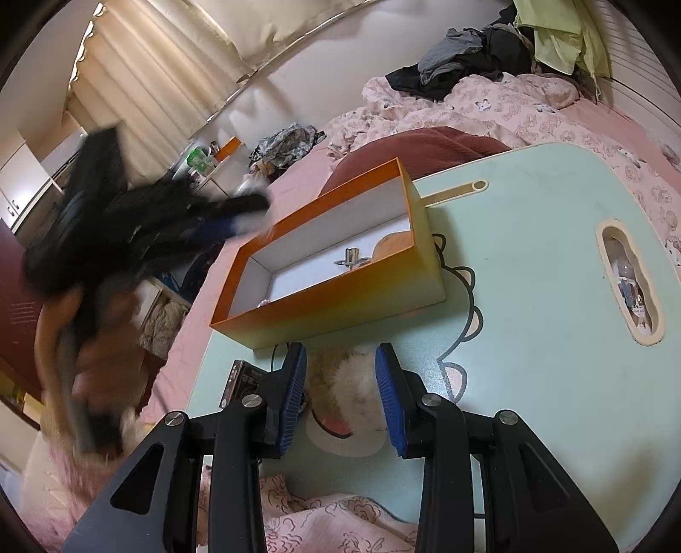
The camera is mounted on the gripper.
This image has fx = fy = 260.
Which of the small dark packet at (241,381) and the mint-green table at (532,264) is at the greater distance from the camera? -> the small dark packet
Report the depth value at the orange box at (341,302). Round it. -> approx. 21 cm
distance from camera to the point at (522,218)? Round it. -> approx. 18 cm
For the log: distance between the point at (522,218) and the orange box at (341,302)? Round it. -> approx. 18 cm
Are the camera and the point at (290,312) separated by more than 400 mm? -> no
